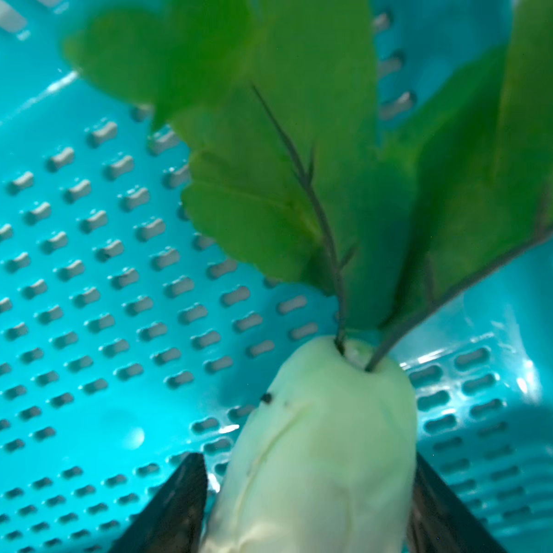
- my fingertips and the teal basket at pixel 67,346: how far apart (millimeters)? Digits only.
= 89
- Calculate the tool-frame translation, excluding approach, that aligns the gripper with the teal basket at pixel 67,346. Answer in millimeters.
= left 81 / up 21
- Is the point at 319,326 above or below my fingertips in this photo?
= above
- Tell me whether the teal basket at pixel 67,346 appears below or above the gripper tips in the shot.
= above
